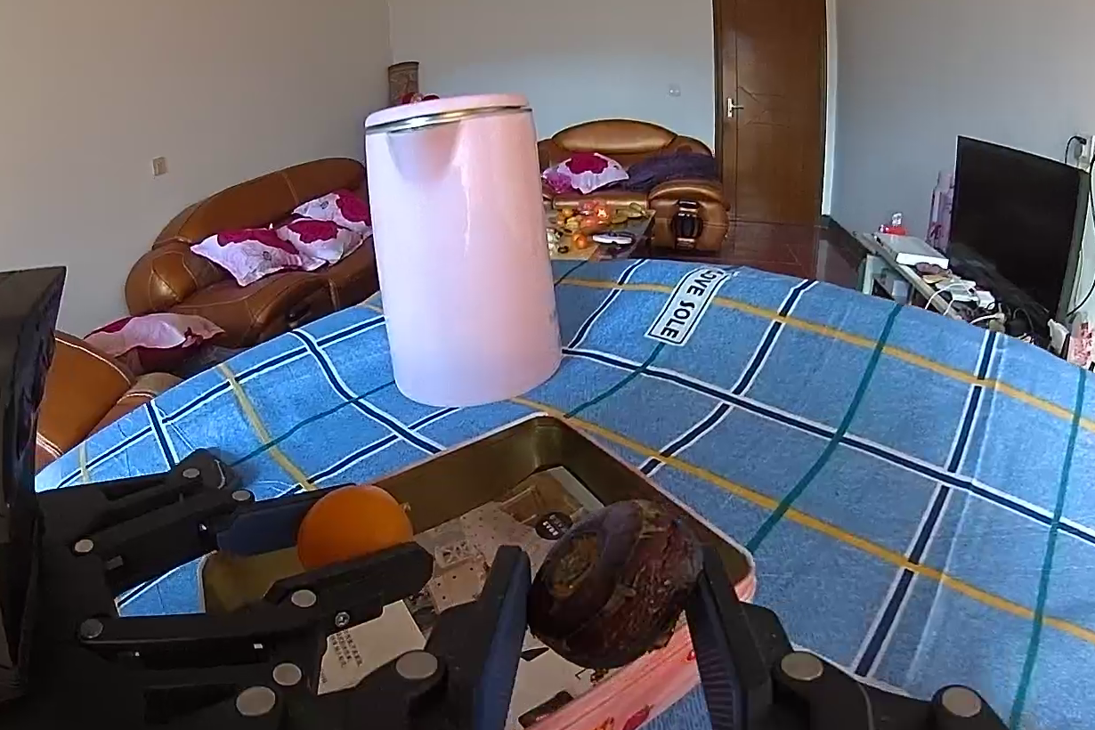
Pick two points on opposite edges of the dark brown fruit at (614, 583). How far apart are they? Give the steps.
True size ~ 3.6 cm
Endpoints: (574, 664), (655, 501)
Size in the image = sqrt((655 - 574)**2 + (664 - 501)**2) = 182 px
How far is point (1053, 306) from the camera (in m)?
1.110
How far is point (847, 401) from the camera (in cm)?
33.6
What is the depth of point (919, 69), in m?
2.009
